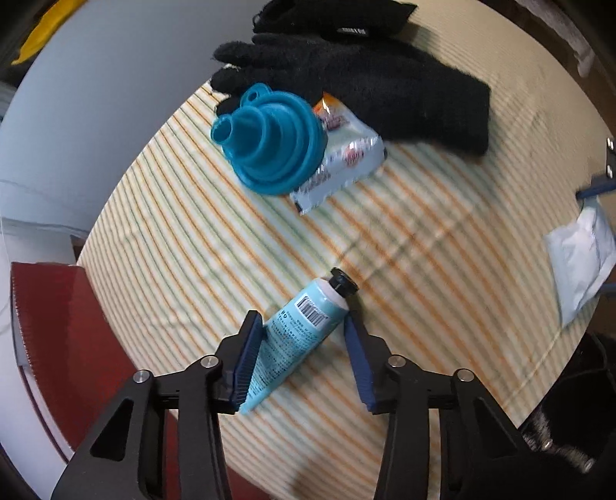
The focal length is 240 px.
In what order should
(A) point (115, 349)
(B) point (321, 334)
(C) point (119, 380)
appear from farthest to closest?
(A) point (115, 349) → (C) point (119, 380) → (B) point (321, 334)

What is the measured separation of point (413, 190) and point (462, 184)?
0.035 meters

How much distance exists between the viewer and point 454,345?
0.372ft

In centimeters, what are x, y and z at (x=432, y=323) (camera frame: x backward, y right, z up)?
(-11.7, 7.4, -3.9)

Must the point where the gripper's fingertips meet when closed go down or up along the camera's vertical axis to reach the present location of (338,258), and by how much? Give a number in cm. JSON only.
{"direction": "up", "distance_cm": 3.3}

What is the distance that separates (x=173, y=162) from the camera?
0.158 m

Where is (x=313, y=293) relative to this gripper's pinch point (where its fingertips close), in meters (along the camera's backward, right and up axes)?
(0.018, 0.005, 0.017)

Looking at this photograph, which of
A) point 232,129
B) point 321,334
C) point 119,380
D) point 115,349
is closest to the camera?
point 232,129

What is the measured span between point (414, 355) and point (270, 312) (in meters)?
0.089

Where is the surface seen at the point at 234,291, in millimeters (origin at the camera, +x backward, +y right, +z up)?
(-141, -43, -22)

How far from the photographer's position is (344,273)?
0.414 ft

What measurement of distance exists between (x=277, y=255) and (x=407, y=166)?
94 mm

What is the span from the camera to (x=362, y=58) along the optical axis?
114mm

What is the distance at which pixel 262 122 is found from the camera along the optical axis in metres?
0.097

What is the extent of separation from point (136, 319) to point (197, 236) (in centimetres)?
9.5

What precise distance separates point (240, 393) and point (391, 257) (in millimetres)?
101

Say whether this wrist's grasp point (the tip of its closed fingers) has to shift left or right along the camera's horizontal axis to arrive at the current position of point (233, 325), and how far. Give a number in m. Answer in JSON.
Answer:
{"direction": "left", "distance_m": 0.044}

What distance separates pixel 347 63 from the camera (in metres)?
0.116

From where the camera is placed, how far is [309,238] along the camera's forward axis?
134 mm

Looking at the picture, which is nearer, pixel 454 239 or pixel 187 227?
pixel 454 239

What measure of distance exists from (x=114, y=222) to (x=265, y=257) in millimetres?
163

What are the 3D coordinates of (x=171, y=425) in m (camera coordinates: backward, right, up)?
(-0.135, -0.110, -0.140)

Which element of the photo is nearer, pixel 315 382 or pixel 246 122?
pixel 246 122

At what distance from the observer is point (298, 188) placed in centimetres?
12.5

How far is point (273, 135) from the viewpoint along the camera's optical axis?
10.1 cm

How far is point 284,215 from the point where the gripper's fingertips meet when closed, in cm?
6.0

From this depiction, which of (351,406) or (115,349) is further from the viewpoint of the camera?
(115,349)
